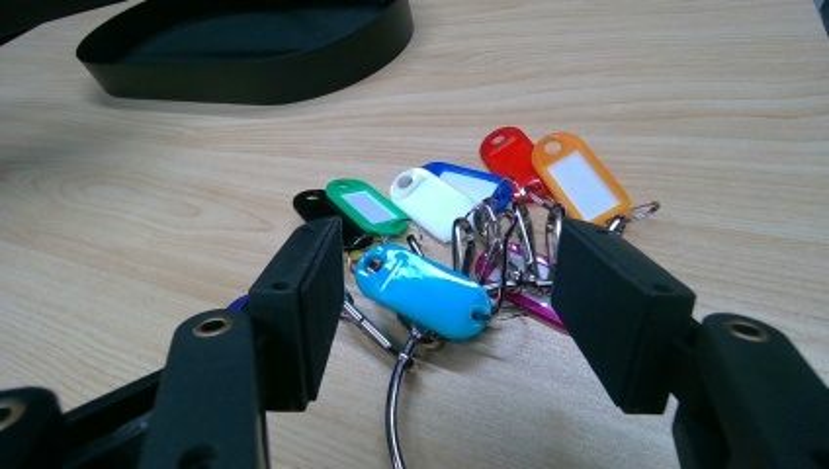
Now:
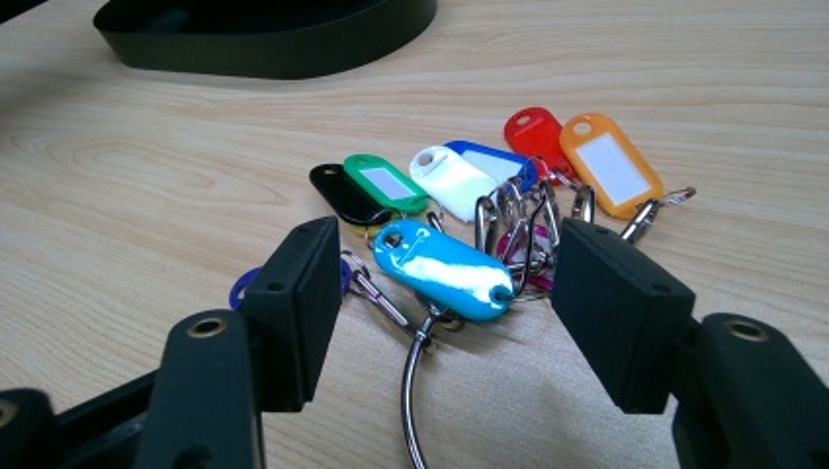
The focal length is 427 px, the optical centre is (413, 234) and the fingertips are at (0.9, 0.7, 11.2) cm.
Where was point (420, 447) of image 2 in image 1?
[405, 465]
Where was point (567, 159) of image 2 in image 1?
[540, 177]
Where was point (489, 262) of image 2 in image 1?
[467, 282]
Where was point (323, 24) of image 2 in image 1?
[303, 51]
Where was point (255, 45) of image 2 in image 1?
[237, 74]
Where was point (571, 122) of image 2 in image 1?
[542, 141]
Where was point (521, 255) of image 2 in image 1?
[497, 274]
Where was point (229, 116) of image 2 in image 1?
[214, 143]
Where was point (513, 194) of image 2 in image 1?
[488, 215]
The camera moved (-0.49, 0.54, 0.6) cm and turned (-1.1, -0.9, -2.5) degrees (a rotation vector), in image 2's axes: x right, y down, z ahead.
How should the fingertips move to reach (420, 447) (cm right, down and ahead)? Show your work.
In image 1: (405, 465)
Lens distortion: small
Corrected for the turn = (405, 465) rotated by (1.1, 0.9, 2.5) degrees = (402, 454)
Disparity in x = 402 - 420 = -18 px
Pixels from centre = 402 - 413 = -11 px
Depth = (focal length * move right - pixels from centre * move ahead) / disparity = (427 * (-0.49) - (-11) * 0.6) / (-18) = (-209.23 - (-6.6)) / (-18) = -202.63 / (-18) = 11.3 cm
Right of the camera = (x - centre x) * depth / focal length = (420 - 413) * 11.3 / 427 = 0.2 cm
Down from the camera = (y - centre y) * depth / focal length = (447 - 234) * 11.3 / 427 = 5.6 cm
Offset = (right, down, depth) - fingertips = (0.2, 5.6, 11.3) - (0.9, 0.7, 11.2) = (-0.7, 4.9, 0.1) cm
Would the fingertips close on that exact spot? no
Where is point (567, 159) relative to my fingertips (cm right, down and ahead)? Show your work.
In image 1: (540, 177)
Lens distortion: small
Corrected for the turn = (540, 177) rotated by (1.1, 0.9, 2.5) degrees = (550, 174)
Disparity in x = 550 - 567 = -17 px
Pixels from centre = 550 - 413 = 137 px
Depth = (focal length * move right - pixels from centre * move ahead) / disparity = (427 * (-0.49) - 137 * 0.6) / (-17) = (-209.23 - 82.2) / (-17) = -291.43 / (-17) = 17.1 cm
Right of the camera = (x - centre x) * depth / focal length = (567 - 413) * 17.1 / 427 = 6.2 cm
Down from the camera = (y - centre y) * depth / focal length = (159 - 234) * 17.1 / 427 = -3.0 cm
Offset = (right, down, depth) - fingertips = (6.2, -3.0, 17.1) - (0.9, 0.7, 11.2) = (5.3, -3.7, 5.9) cm
Would the fingertips close on that exact spot? no
